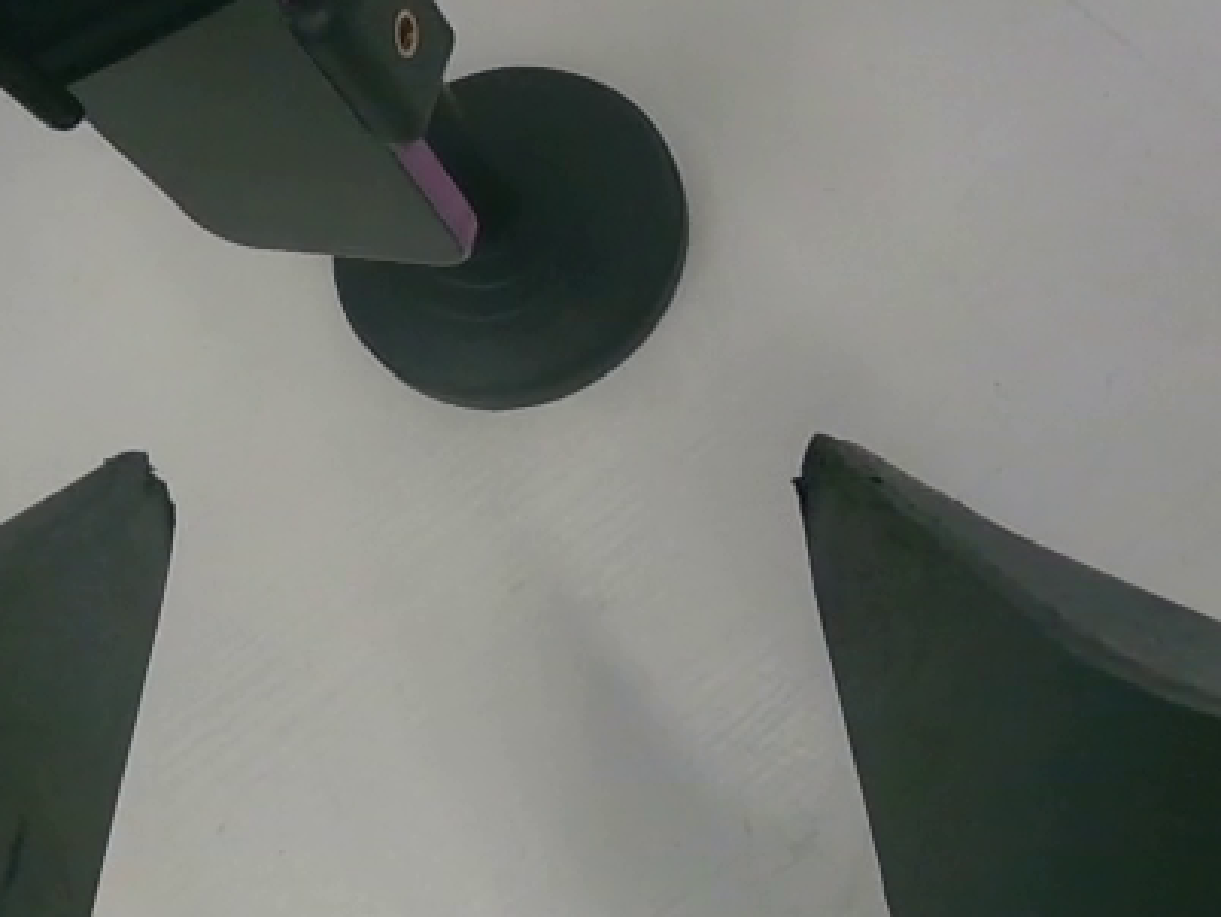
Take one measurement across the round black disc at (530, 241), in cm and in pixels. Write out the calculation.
True size ≈ 11.0 cm
Opposite edges: (431, 395), (622, 99)
Size in the image = √((622 - 431)² + (395 - 99)²) = 352 px
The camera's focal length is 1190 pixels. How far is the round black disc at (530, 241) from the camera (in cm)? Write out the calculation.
Depth = focal length · true size / size in the image = 1190 · 11.0 / 352 = 37.2 cm
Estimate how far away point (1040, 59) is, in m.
0.348
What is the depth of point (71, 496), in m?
0.127
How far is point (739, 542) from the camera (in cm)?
32.2
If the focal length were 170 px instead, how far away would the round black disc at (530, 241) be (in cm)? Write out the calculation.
Depth = focal length · true size / size in the image = 170 · 11.0 / 352 = 5.3 cm
